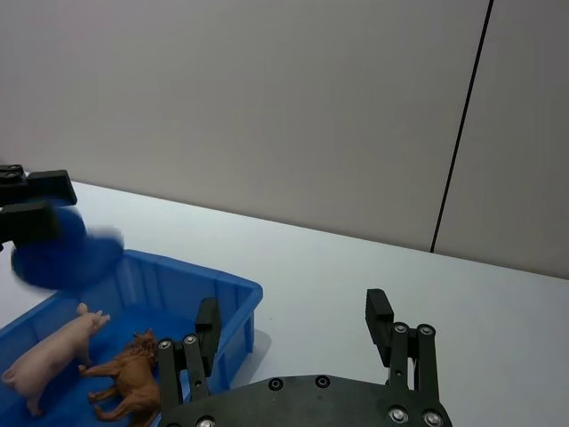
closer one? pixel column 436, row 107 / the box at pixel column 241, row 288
The box at pixel column 241, row 288
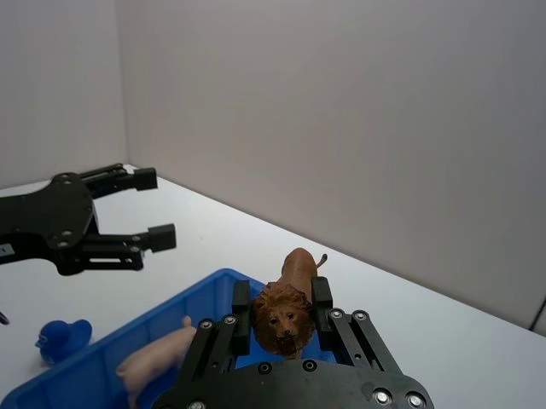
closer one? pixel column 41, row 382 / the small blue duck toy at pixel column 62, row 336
Pixel column 41, row 382
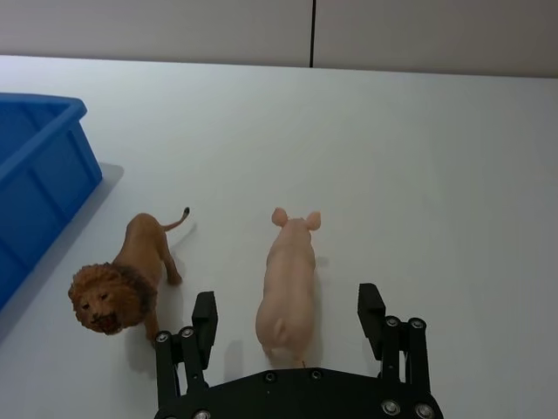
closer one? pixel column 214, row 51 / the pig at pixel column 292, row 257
The pig at pixel column 292, row 257
